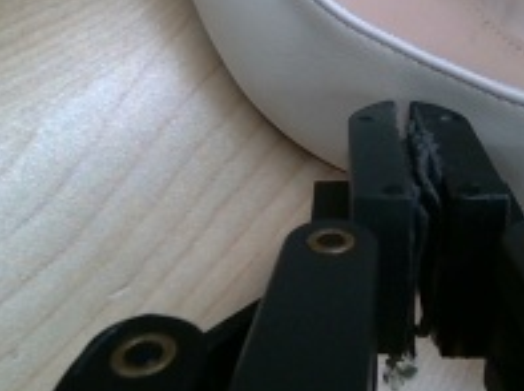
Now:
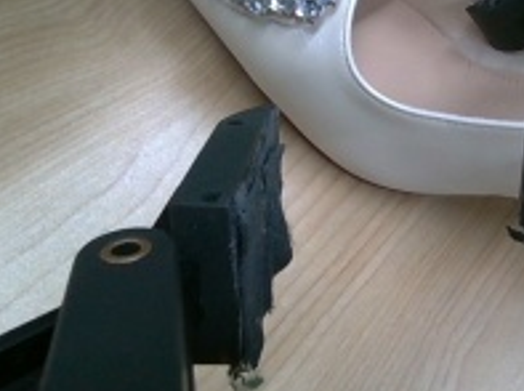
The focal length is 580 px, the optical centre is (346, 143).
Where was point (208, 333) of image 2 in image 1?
on the gripper
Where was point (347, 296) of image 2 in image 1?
hidden
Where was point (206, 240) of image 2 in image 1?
on the gripper
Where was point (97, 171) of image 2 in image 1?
out of view
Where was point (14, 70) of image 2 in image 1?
out of view
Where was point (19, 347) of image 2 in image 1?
on the gripper
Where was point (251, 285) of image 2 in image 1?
on the gripper
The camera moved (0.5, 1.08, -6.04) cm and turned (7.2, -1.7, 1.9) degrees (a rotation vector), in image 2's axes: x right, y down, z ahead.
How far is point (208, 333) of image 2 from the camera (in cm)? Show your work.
In image 1: it moves with the camera, so can't triangulate
Estimated depth ≈ 7.8 cm
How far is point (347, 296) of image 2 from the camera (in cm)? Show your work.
In image 1: hidden, so can't triangulate
Estimated depth ≈ 18.3 cm
